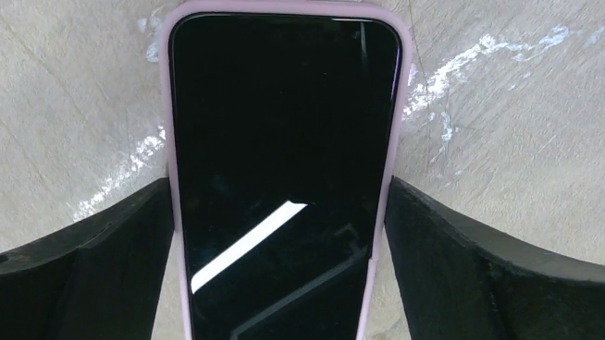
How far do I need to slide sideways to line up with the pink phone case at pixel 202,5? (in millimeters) 22mm to the left.
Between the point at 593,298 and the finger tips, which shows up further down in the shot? The point at 593,298.
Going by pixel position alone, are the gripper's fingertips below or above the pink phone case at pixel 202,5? Below.
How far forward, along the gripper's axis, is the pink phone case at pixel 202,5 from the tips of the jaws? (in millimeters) 28mm.
